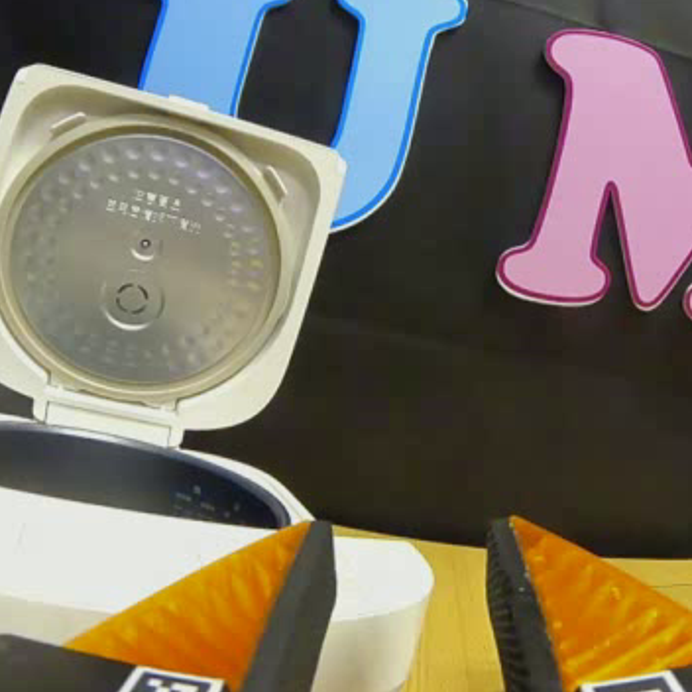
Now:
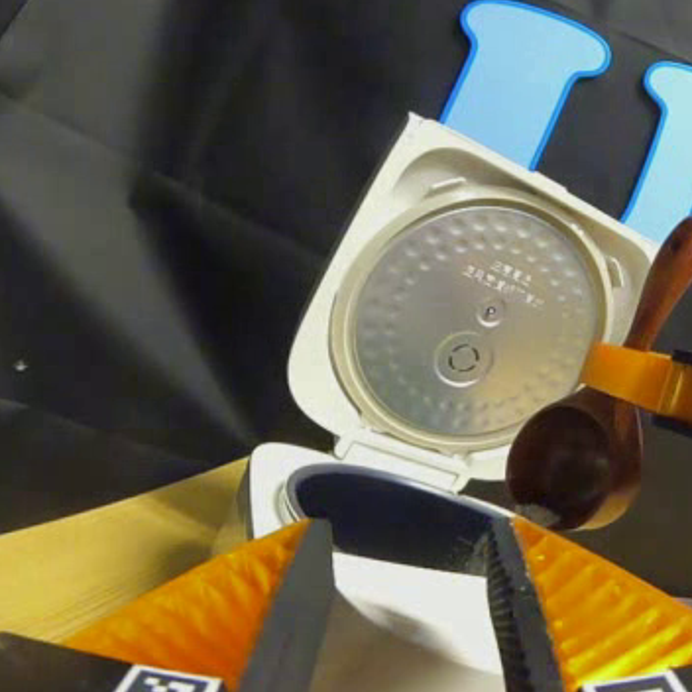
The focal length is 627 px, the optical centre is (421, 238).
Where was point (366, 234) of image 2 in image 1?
[1, 188]
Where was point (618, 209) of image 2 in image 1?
[325, 127]
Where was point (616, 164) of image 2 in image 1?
[319, 84]
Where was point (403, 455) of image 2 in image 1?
[105, 411]
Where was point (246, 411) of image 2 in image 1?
hidden
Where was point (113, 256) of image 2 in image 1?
out of view
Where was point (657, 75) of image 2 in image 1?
out of view
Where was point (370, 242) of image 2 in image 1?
[7, 195]
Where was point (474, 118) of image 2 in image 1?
[170, 70]
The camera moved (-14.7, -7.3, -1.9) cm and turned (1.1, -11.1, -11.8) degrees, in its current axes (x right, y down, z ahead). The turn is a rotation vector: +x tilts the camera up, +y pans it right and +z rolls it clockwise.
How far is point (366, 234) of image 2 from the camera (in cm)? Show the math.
Match in image 1: (1, 188)
Lens distortion: too large to triangulate
Depth by eye ≈ 38.8 cm
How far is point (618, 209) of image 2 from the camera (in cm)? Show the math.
Match in image 1: (325, 127)
Lens distortion: too large to triangulate
Depth by eye ≈ 61.2 cm
